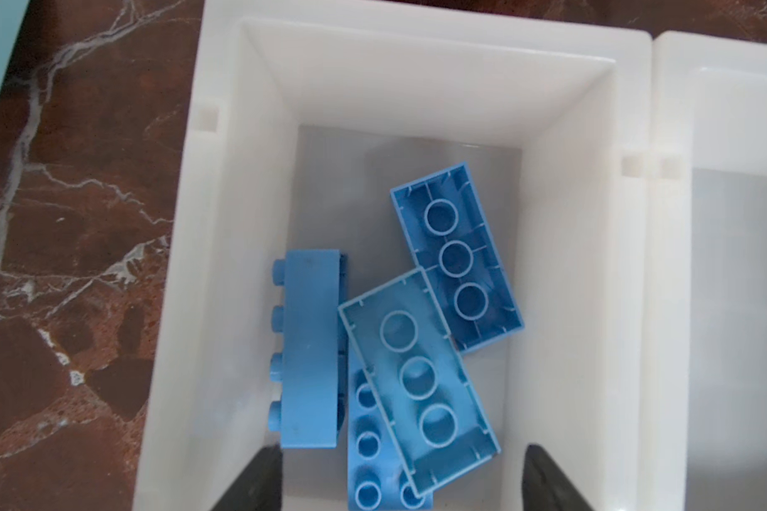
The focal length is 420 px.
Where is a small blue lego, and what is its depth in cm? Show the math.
Location: (439, 210)
Edge pixels: (427, 177), (487, 344)
Size in the image = √((487 - 427)² + (344 - 177)²) = 177 px
Physical size ≈ 6.3 cm
Distance = focal length × physical size / size in the image = 420 × 6.3 / 177 = 14.9 cm
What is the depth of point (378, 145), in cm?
18.3
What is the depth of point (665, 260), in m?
0.11
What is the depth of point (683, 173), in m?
0.11
